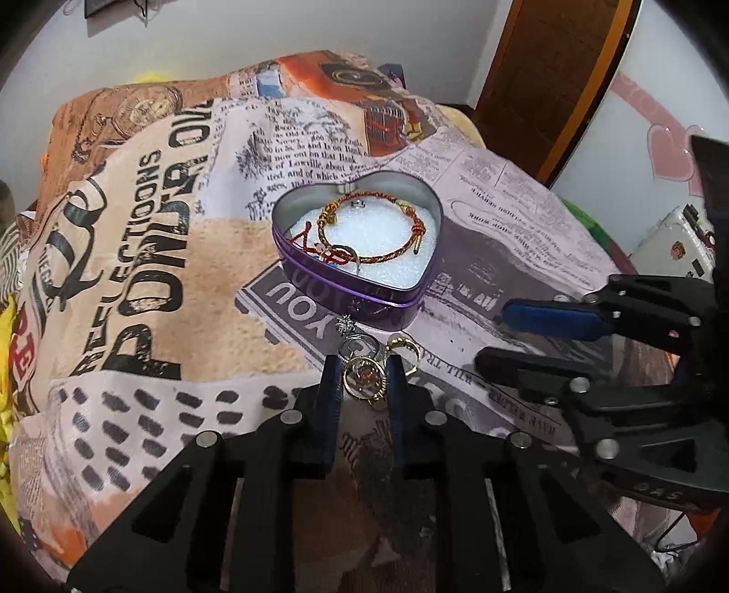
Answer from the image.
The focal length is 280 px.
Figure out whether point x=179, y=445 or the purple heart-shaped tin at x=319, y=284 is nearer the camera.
Point x=179, y=445.
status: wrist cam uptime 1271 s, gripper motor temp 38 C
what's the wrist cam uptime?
1271 s
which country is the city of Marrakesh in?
Marrakesh is in Morocco.
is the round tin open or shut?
Open, but it's heart-shaped, not round.
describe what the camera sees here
A black gripper is over a newspaper-print cover, with some rings at its fingertips and an open heart-shaped tin holding a red and gold bracelet just beyond.
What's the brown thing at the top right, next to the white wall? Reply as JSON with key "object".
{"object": "door"}
